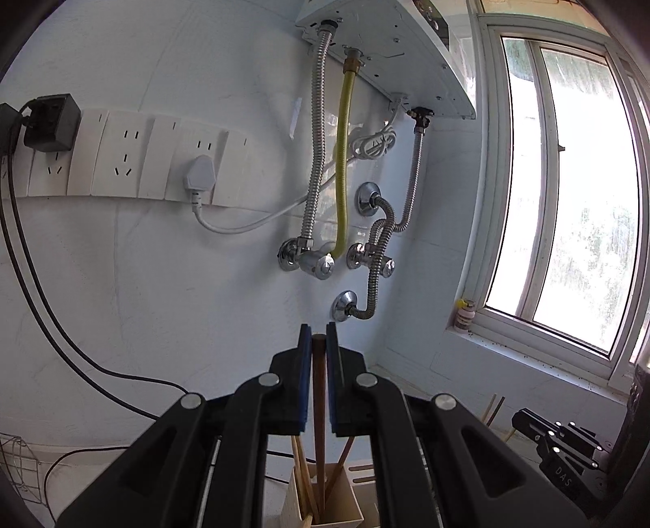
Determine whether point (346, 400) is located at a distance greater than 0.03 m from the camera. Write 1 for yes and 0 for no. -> 1
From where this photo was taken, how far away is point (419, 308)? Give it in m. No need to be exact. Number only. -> 0.59
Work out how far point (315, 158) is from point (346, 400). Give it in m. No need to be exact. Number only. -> 0.30
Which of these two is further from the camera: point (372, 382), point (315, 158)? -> point (315, 158)
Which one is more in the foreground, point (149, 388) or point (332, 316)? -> point (149, 388)
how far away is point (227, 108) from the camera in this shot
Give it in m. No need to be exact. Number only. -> 0.23
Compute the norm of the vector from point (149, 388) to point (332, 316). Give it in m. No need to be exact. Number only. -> 0.34
